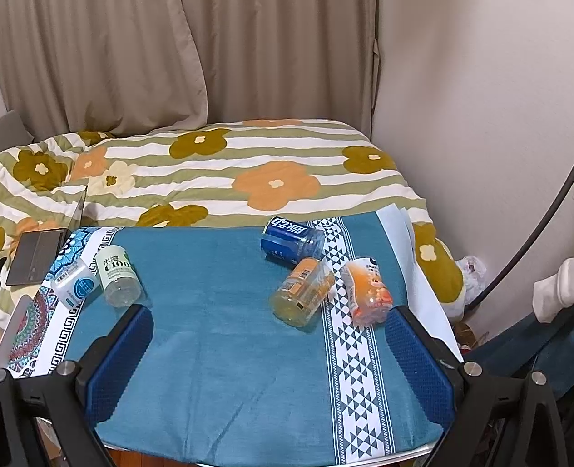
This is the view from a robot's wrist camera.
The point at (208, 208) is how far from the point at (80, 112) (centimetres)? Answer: 115.0
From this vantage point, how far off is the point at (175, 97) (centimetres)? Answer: 119.1
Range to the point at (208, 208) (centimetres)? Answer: 82.5
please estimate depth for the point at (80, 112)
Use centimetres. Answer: 114.7
